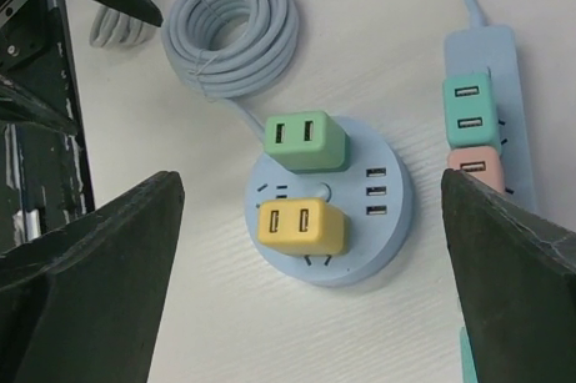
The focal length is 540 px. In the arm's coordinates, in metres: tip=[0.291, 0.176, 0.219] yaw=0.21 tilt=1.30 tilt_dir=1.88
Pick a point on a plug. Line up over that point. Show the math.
Plug: pixel (300, 222)
Where the gripper would land: (424, 269)
Offset right in the image ~ -0.054 m
Offset up in the image ~ 0.019 m
Image right, in the arm's axes = (cos(yaw), sin(yaw)) = (cos(0.21), sin(0.21)) = (0.978, 0.208)
Image up, in the arm's axes = (-sin(yaw), cos(yaw)) = (-0.208, 0.978)
Move = offset right * image right + offset up * image up = -0.054 * (0.978, 0.208) + 0.019 * (-0.208, 0.978) = (-0.057, 0.007) m
Target = tip + move = (0.291, 0.176) + (-0.057, 0.007) = (0.234, 0.183) m
Distance to move = sqrt((-0.057)**2 + 0.007**2) = 0.057 m
Lined up already (within 0.02 m)? 0.057 >= 0.02, so no
